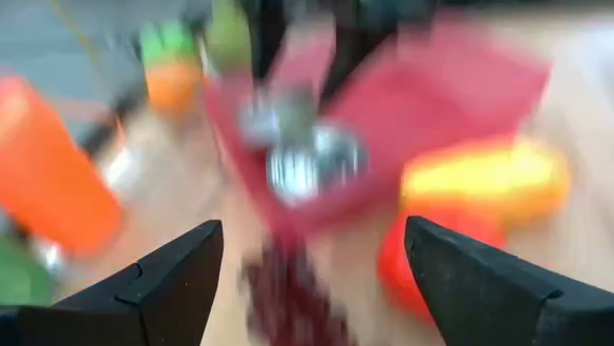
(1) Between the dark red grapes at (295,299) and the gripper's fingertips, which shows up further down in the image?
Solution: The dark red grapes at (295,299).
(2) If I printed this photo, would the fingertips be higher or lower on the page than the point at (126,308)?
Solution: Higher.
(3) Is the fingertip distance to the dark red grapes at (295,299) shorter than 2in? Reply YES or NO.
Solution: NO.
